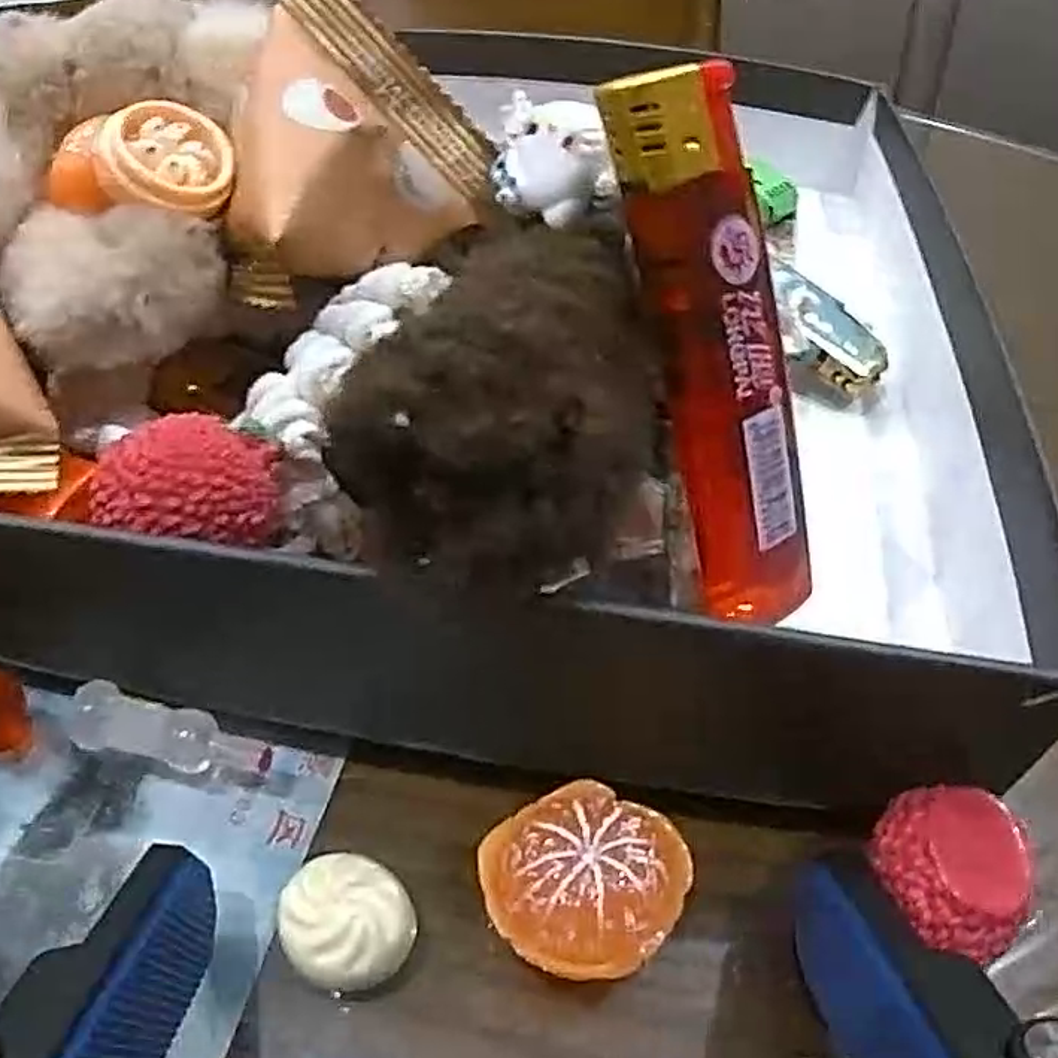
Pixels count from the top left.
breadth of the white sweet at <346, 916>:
1.9 centimetres
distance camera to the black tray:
11.6 centimetres
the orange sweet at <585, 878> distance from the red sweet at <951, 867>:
4.6 centimetres
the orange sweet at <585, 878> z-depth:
10.6 centimetres
